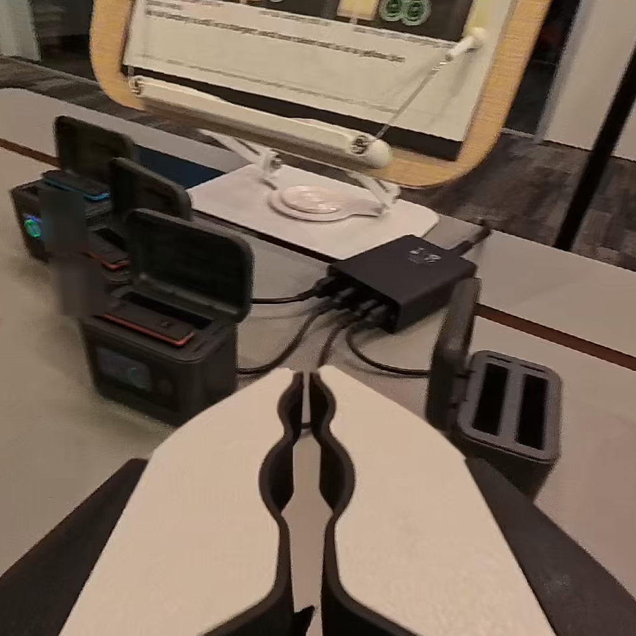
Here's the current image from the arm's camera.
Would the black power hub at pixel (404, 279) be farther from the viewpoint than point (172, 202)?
Yep.
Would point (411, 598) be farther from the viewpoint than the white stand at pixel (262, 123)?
Nope.
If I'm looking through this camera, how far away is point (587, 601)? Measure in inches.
About 2.6 in.
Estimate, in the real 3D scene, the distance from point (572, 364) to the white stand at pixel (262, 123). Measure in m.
About 0.274 m.
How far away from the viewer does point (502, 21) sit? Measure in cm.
About 35.8 cm.
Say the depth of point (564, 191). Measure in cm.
About 296.2 cm.
